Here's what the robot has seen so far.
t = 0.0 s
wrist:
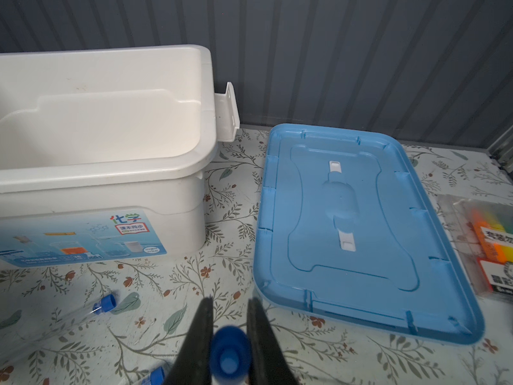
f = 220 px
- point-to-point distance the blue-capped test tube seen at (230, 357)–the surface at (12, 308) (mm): 325
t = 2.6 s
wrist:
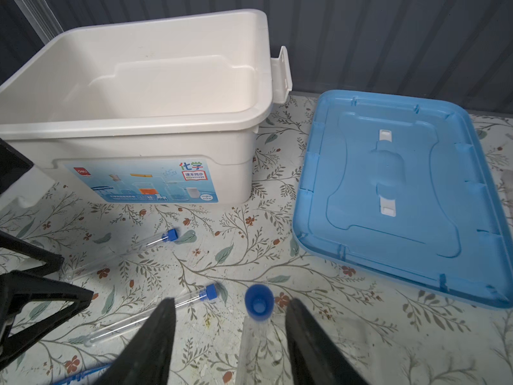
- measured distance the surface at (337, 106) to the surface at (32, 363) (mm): 587
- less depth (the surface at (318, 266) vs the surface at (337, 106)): surface at (318, 266)
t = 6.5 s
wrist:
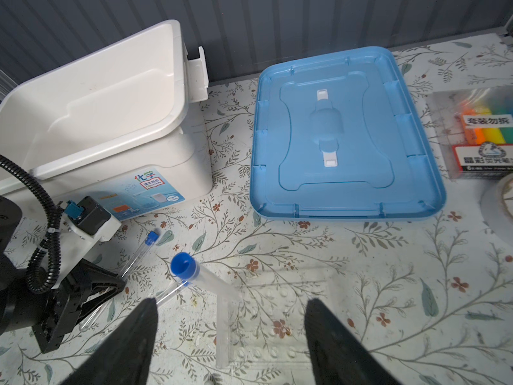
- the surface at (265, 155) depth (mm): 376
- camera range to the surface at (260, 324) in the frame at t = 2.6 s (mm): 251
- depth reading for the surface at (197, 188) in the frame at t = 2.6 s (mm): 286
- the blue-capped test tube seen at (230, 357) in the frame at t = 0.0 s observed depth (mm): 69
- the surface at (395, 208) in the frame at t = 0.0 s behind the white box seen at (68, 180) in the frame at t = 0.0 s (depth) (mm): 224
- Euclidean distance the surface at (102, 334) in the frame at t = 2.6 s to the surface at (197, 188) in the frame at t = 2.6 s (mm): 199
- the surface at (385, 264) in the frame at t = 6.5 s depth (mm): 278
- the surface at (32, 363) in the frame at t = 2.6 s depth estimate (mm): 223
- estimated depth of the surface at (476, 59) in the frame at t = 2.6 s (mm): 409
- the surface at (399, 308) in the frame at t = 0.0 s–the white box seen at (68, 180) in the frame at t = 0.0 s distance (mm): 339
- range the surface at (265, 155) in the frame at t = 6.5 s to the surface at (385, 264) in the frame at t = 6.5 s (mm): 219
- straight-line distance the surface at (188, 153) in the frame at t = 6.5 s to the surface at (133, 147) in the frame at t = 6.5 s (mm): 70
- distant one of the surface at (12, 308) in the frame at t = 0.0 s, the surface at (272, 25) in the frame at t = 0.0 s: surface at (272, 25) in the frame at t = 0.0 s
